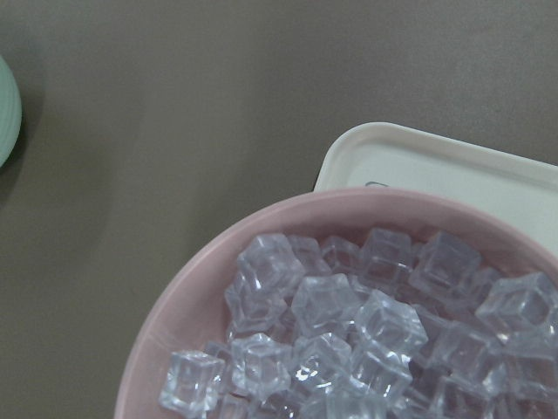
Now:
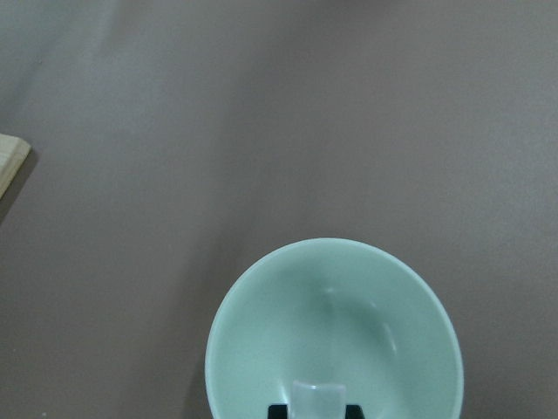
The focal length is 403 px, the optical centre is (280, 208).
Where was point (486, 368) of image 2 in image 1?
[86, 129]
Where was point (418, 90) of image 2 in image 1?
out of view
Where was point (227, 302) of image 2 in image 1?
out of view
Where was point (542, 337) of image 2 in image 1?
[134, 104]
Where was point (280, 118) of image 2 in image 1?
out of view
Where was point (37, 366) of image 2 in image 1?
out of view
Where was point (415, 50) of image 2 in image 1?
out of view
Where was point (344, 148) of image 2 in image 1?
out of view
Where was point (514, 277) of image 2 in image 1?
[128, 57]
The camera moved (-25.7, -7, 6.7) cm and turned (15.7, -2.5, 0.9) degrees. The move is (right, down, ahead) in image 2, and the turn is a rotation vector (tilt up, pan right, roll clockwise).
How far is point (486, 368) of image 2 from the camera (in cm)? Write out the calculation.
Same point in image 1: (86, 129)
Lens distortion: small
Corrected for the turn = (86, 129) rotated by (-15.7, 2.5, -0.9) degrees = (110, 244)
Shift in x = 110 - 486 = -376 px
Pixels from centre = 110 - 280 = -170 px
Depth = (focal length * move right - pixels from centre * move ahead) / shift = (403 * (-25.7) - (-170) * 6.7) / (-376) = (-10357.1 - (-1139)) / (-376) = -9218.1 / (-376) = 24.5 cm
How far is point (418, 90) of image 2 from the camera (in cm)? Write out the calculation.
Same point in image 1: out of view, so can't triangulate
Depth ≈ 34.0 cm
